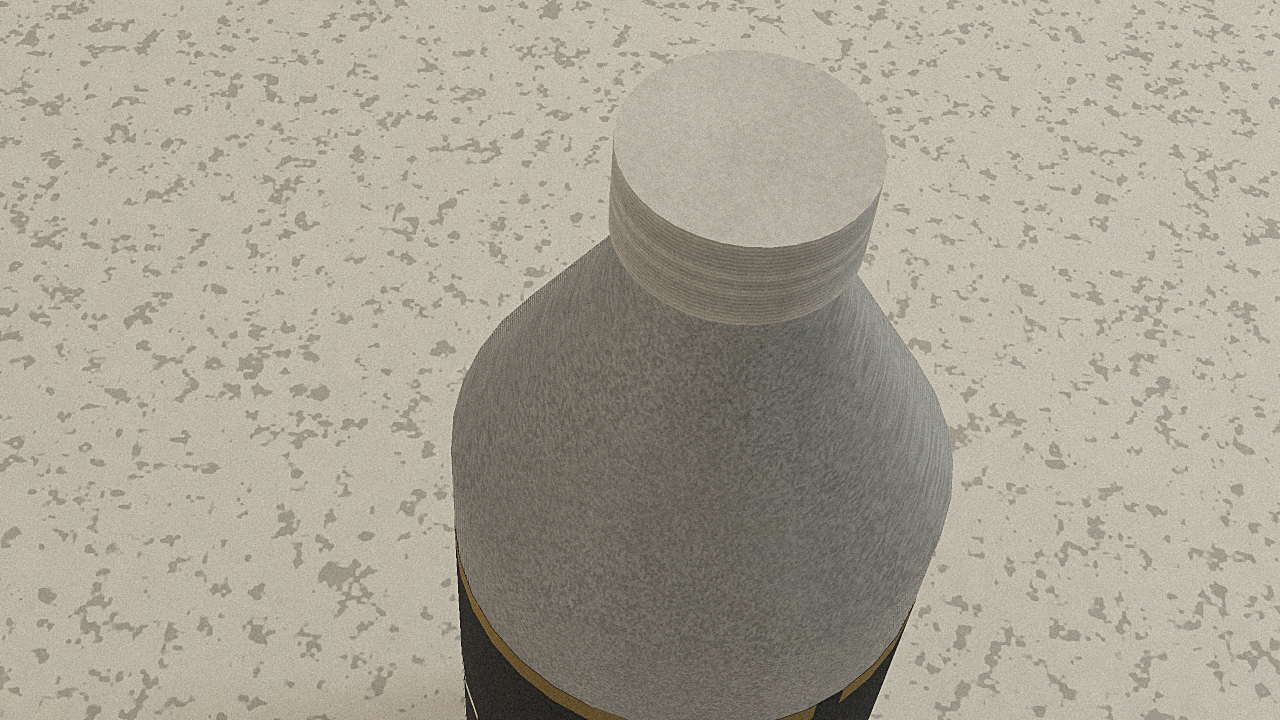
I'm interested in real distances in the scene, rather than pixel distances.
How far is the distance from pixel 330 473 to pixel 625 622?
181 mm

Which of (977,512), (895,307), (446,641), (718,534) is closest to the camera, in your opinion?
(718,534)

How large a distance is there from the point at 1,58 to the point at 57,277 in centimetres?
8.2

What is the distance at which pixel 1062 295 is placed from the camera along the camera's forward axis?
416 millimetres

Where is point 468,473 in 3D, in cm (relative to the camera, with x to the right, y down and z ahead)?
(-2.2, 1.5, 21.5)

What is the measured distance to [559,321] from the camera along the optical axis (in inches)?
8.01

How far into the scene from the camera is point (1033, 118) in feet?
1.490

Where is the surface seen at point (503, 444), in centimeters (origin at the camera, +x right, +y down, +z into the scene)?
(-1.7, 1.1, 20.9)

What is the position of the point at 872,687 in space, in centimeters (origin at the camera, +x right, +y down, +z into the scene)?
(3.4, 4.7, 23.7)

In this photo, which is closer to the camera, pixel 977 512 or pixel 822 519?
pixel 822 519

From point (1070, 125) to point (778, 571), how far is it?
28.9cm

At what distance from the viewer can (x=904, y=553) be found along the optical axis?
0.210 m

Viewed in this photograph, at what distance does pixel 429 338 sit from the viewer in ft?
1.296

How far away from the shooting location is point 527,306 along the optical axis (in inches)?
8.72

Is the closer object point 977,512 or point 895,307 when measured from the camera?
point 977,512

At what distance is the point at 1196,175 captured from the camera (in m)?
0.445

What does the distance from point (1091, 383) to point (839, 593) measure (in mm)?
214

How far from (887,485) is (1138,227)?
0.253 m

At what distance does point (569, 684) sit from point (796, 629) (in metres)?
0.034

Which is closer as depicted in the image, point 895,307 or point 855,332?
point 855,332

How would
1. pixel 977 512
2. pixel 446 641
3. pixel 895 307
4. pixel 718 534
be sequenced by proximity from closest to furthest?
1. pixel 718 534
2. pixel 446 641
3. pixel 977 512
4. pixel 895 307

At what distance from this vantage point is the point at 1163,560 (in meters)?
0.370

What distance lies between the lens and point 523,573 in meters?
0.207
